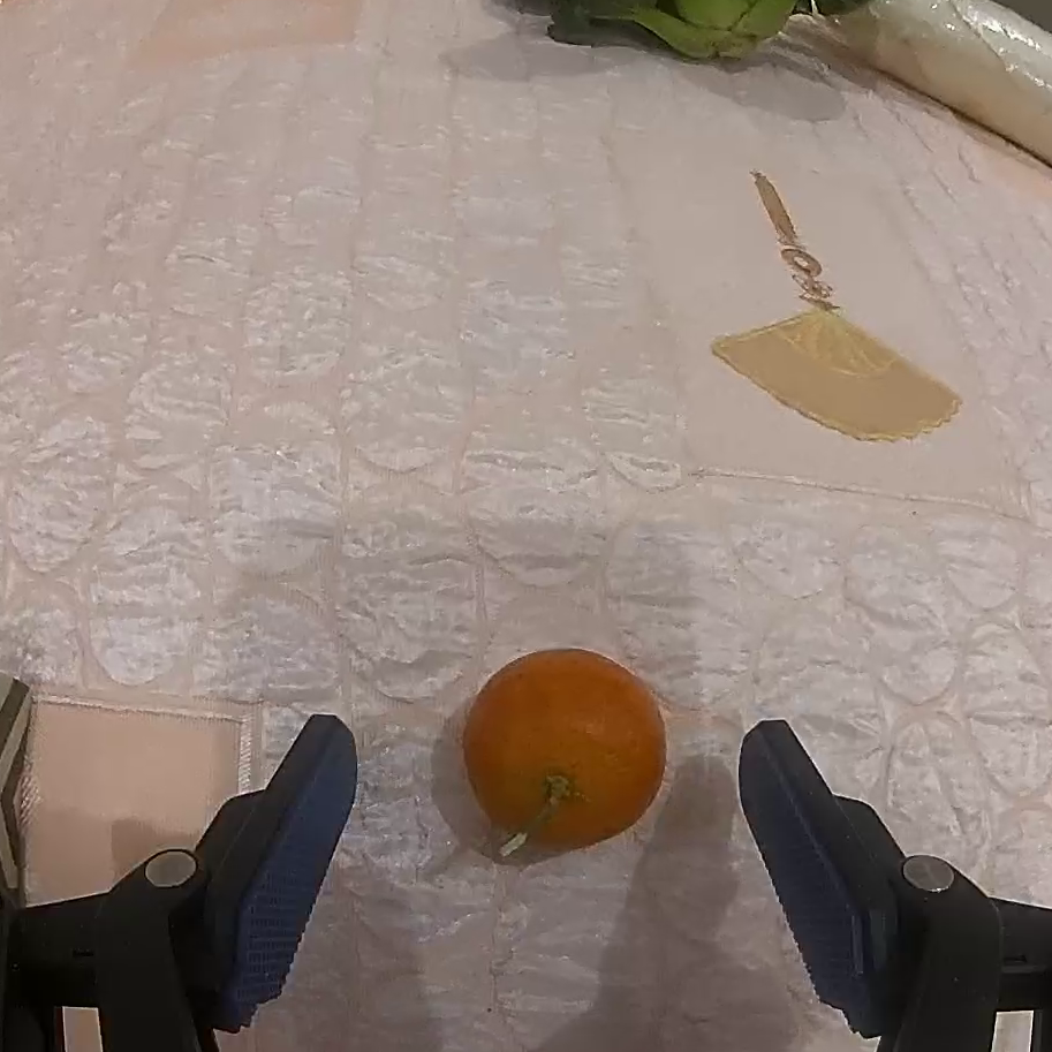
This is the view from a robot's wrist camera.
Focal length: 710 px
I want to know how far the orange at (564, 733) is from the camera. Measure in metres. 0.102
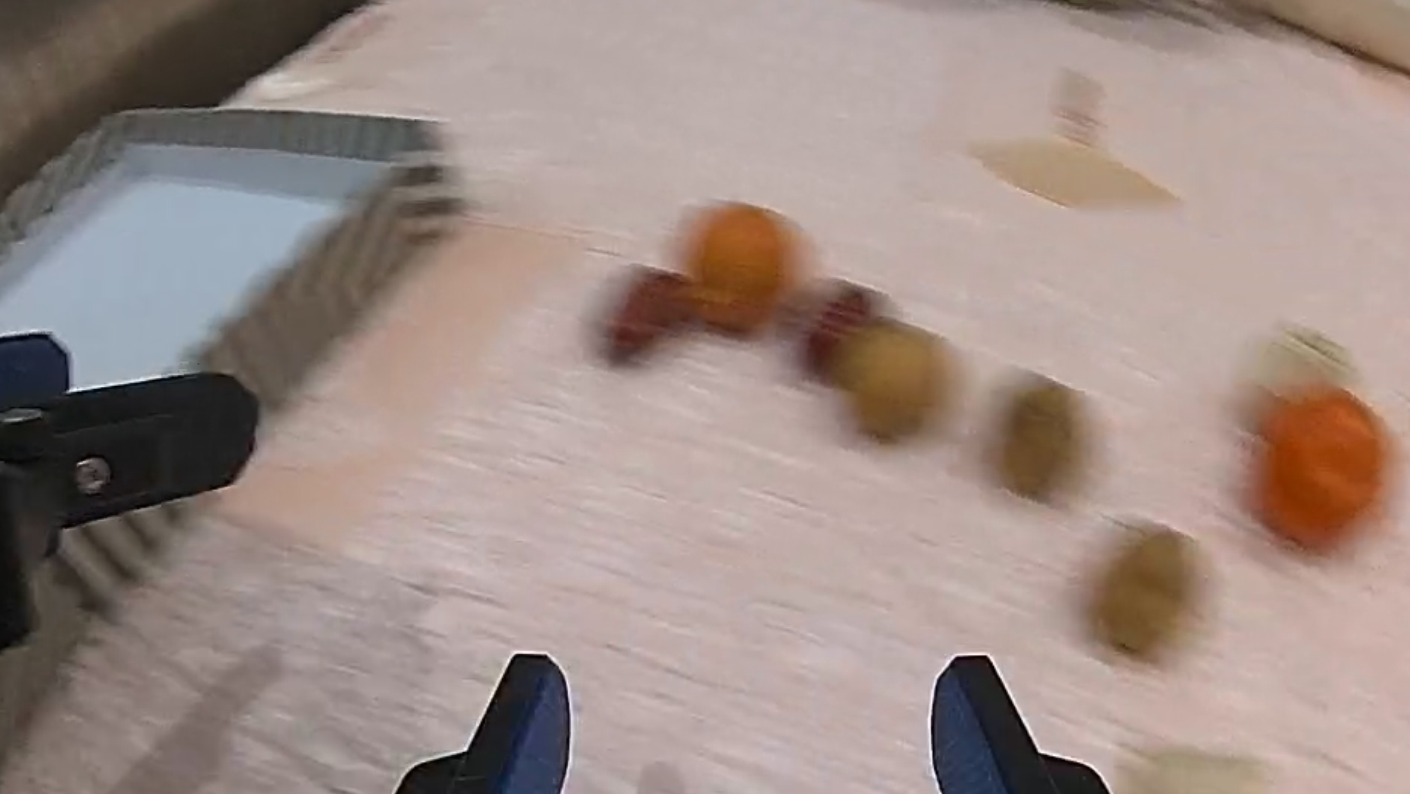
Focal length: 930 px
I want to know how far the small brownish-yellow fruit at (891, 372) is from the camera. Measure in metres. 0.210
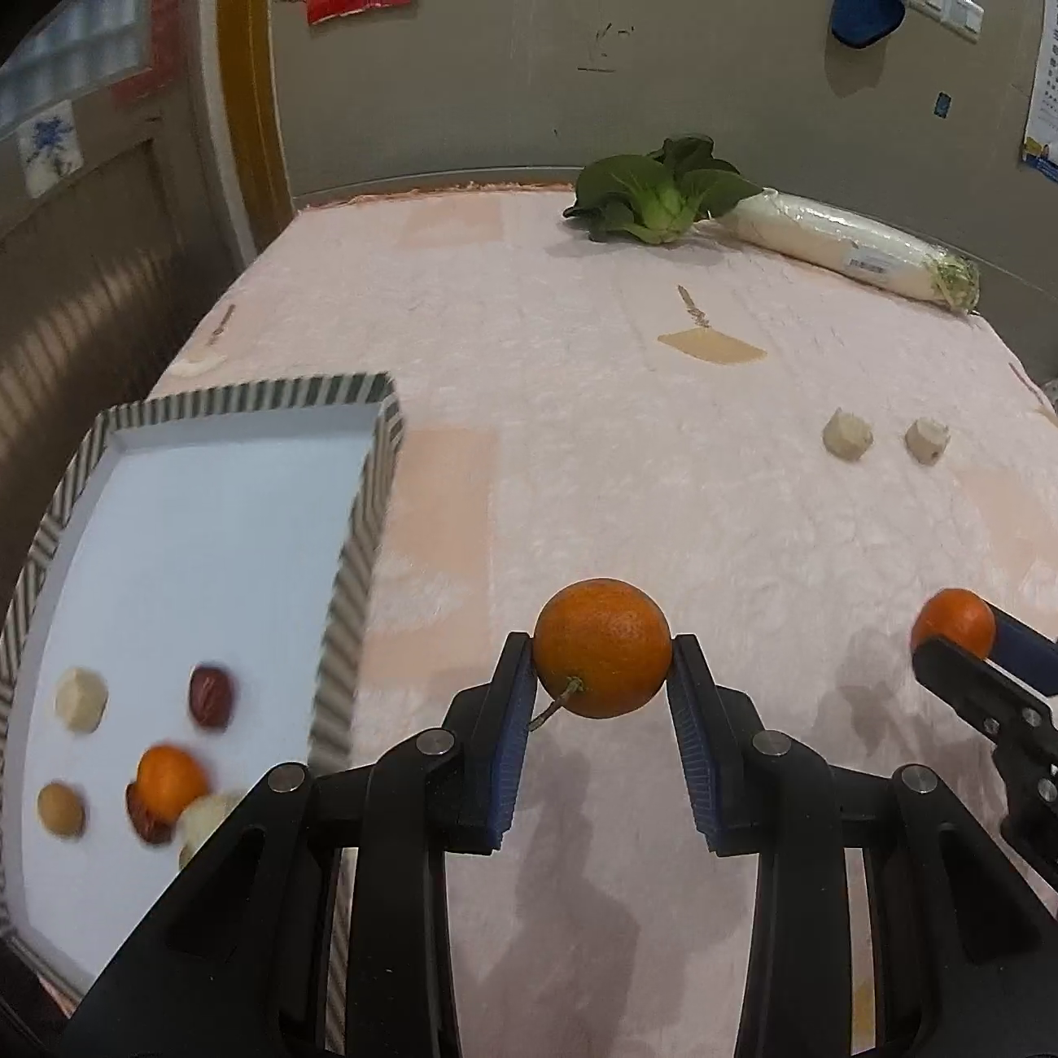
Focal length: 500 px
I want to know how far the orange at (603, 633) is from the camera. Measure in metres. 0.105
